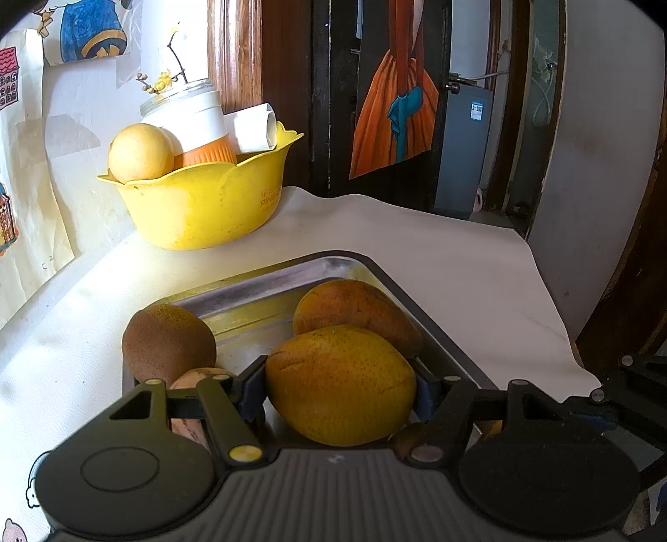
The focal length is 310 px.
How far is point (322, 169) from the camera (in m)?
0.614
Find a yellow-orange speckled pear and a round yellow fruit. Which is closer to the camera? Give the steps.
Yellow-orange speckled pear: at (339, 385), depth ≈ 10.6 cm
Round yellow fruit: at (140, 153), depth ≈ 18.5 cm
Depths: 10.6 < 18.5
Closer to the camera: yellow-orange speckled pear
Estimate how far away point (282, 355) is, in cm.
11.9
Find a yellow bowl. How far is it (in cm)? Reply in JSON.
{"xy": [202, 206], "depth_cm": 23.6}
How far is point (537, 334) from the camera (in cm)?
21.0
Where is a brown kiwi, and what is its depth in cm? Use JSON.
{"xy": [165, 341], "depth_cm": 14.7}
